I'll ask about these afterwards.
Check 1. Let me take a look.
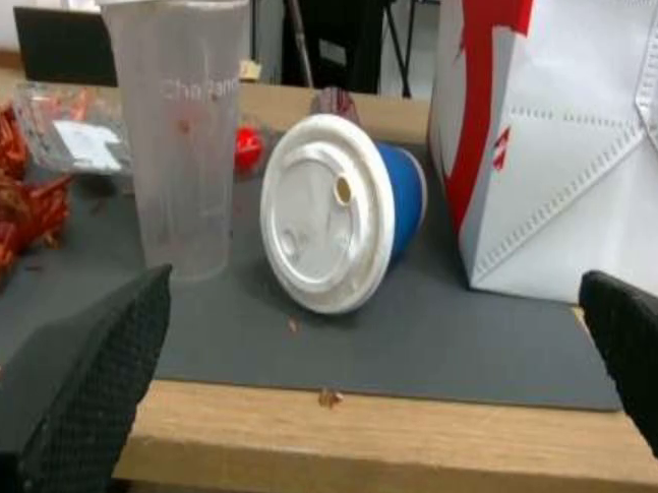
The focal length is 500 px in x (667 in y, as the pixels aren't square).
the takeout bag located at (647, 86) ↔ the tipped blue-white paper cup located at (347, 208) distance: 19.6 centimeters
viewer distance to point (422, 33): 281.5 centimeters
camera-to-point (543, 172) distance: 31.7 centimeters
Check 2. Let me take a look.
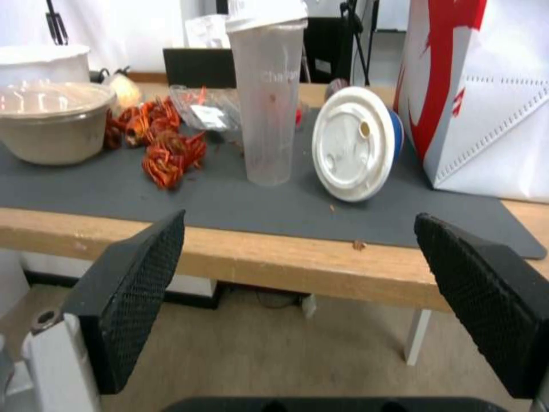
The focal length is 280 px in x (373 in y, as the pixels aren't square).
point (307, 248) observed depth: 25.4 centimeters
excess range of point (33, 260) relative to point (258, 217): 104.4 centimeters
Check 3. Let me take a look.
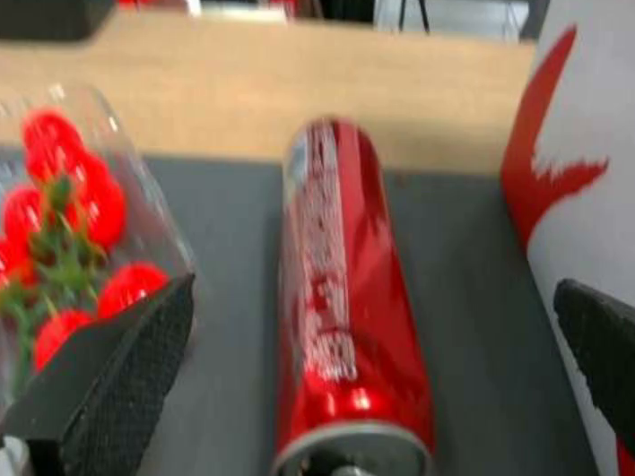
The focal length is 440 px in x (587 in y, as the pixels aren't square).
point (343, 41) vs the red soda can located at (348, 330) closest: the red soda can located at (348, 330)
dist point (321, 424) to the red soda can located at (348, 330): 2.6 centimeters
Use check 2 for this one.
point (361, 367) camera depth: 104.5 centimeters
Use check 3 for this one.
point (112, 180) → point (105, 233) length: 2.7 centimeters
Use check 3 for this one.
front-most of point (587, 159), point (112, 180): point (587, 159)
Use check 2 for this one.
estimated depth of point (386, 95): 72.4 centimeters
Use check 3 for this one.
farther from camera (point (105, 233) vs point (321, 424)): point (105, 233)
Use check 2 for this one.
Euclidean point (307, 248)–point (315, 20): 267.0 centimeters
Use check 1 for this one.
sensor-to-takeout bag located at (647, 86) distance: 30.3 centimeters
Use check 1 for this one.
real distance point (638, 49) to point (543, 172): 7.5 centimeters
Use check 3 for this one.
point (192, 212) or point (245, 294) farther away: point (192, 212)
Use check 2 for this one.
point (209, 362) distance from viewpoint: 105.3 centimeters
